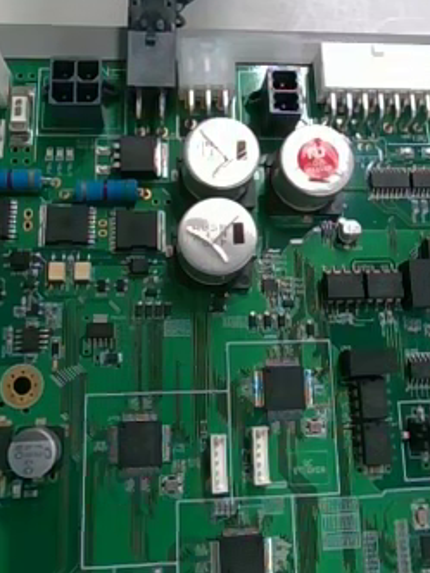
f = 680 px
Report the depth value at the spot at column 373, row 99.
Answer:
17.1 centimeters from the camera.
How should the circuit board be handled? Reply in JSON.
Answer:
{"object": "circuit board", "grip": "hold by the edges", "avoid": "touching or pressing on the components", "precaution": "use anti-static protection"}
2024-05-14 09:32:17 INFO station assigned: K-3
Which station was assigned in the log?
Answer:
The assigned station was K-3.
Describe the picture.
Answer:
A close-up view of a green circuit board populated with black chips, round silver-topped capacitors, blue cylindrical parts, and black and white connectors along its top edge.
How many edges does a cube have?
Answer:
Twelve edges
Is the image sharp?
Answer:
No, it is somewhat soft and blurry, so fine details and small markings are hard to read.
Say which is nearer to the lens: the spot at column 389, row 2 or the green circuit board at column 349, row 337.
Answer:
The green circuit board at column 349, row 337 is closer to the camera.
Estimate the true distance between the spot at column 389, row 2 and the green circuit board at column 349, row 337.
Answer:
About 26.5 centimeters.
